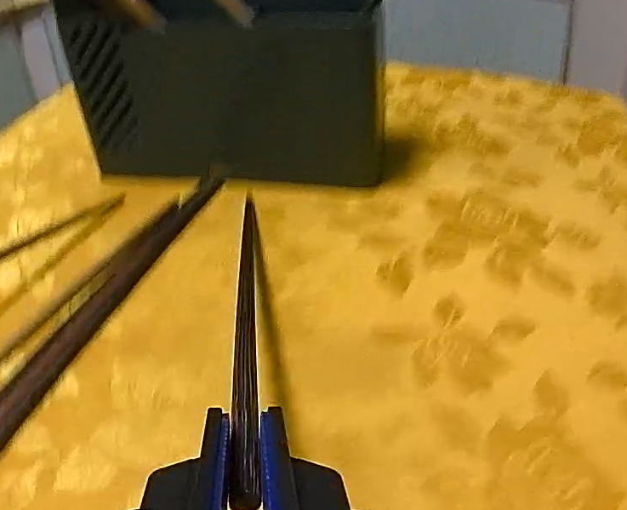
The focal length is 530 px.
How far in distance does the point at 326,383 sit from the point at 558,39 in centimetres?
94.8

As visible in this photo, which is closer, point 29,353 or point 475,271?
point 29,353

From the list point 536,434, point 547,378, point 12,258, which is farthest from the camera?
point 12,258

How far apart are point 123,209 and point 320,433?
21.8 cm

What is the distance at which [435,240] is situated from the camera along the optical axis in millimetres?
296

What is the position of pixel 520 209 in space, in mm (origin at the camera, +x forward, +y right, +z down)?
(320, 134, -31)

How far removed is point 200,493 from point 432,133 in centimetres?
37.4

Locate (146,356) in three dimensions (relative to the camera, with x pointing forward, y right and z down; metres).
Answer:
(0.233, -0.077, 0.047)

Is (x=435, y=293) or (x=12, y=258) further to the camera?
(x=12, y=258)

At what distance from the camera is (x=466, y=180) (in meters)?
0.35

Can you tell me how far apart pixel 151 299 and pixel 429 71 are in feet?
1.33

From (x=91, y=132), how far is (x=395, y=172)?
0.725 ft

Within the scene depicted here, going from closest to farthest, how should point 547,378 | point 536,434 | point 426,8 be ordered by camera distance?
point 536,434 < point 547,378 < point 426,8

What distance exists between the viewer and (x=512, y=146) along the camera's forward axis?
15.40 inches

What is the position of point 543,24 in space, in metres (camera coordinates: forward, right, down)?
(0.873, 0.452, -0.446)

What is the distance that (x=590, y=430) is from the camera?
19.0cm

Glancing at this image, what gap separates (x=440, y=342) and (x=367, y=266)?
0.06 m

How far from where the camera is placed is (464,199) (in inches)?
12.97

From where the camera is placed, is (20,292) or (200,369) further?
(20,292)

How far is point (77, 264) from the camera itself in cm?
29.2

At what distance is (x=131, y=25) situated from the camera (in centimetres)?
29.6

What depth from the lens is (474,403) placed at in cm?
20.7

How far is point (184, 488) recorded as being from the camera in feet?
0.28
